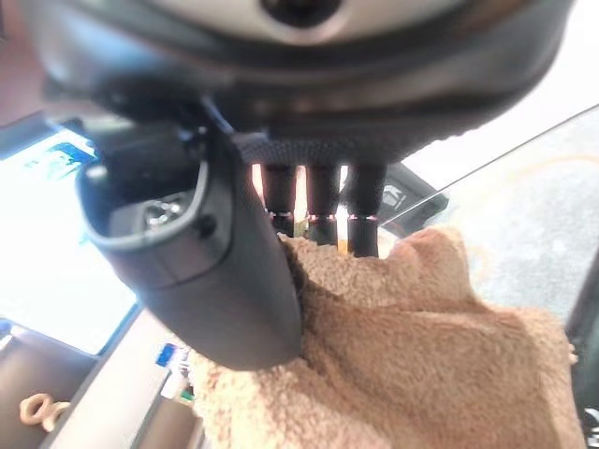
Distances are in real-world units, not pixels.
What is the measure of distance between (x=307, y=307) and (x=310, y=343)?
11mm

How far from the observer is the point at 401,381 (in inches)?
3.21

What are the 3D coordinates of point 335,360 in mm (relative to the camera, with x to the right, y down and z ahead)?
(11, 38, 84)

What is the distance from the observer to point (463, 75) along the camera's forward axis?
49 millimetres

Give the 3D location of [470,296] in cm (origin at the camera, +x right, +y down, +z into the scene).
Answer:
(5.6, 2.1, 9.3)

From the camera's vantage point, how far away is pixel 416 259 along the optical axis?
93 millimetres

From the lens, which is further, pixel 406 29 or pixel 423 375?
pixel 423 375

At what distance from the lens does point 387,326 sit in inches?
3.31

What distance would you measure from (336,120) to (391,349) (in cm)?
6.5

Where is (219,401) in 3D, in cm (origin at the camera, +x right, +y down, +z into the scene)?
(-2.4, 5.0, 8.3)

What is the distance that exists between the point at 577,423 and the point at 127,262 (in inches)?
4.93

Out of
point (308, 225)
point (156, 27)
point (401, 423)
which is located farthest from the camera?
point (308, 225)

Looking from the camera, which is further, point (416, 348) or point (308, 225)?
point (308, 225)

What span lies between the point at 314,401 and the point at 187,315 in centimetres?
4.4

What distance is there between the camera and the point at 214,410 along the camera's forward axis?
8.3 cm

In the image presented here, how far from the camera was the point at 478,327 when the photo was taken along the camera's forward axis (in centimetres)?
8.5

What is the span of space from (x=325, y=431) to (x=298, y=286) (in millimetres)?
39

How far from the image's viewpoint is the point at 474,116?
2.22 inches

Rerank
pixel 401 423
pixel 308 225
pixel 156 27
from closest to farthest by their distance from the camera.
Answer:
pixel 156 27, pixel 401 423, pixel 308 225

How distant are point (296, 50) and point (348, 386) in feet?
0.277

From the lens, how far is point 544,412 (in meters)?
0.078

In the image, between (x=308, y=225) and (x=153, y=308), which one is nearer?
(x=153, y=308)

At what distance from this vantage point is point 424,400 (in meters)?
0.082
